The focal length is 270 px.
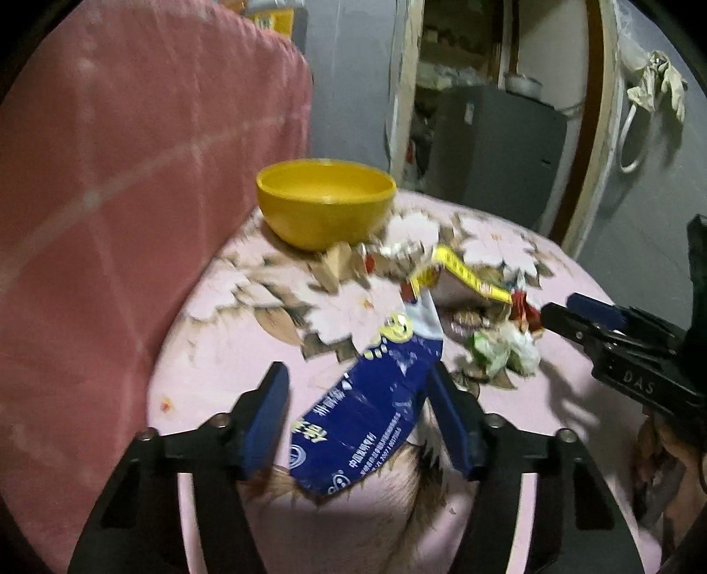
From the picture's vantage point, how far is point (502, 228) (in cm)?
29.6

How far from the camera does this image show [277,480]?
0.310 feet

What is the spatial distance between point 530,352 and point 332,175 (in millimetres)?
277

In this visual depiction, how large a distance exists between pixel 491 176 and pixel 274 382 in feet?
3.874

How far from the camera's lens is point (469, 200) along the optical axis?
3.389ft

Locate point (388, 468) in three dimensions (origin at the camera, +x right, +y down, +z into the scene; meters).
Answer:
(0.015, 0.078, 0.106)

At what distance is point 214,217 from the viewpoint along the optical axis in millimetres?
211

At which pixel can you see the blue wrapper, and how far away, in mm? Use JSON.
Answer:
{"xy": [375, 406], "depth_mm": 123}

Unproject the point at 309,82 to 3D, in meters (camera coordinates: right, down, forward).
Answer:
(-0.084, -0.404, 0.386)

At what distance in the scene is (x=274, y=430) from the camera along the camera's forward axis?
0.088 meters

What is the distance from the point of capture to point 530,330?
0.598ft

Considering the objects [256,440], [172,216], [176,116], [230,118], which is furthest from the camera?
[230,118]

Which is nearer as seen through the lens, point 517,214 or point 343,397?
point 343,397

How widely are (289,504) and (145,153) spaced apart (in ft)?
0.622

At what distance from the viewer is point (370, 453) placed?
0.315ft

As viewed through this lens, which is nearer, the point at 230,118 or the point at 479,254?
the point at 230,118

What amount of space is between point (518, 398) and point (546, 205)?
1.308 m

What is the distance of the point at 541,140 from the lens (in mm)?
826
